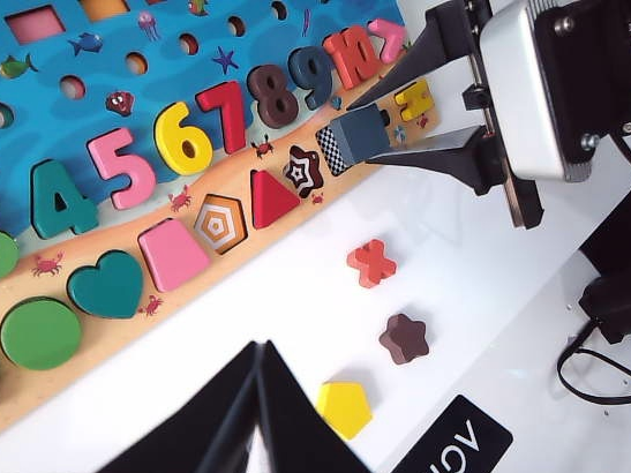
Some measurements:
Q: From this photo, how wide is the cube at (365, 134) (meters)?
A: 0.035 m
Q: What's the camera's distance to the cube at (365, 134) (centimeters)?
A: 34.0 cm
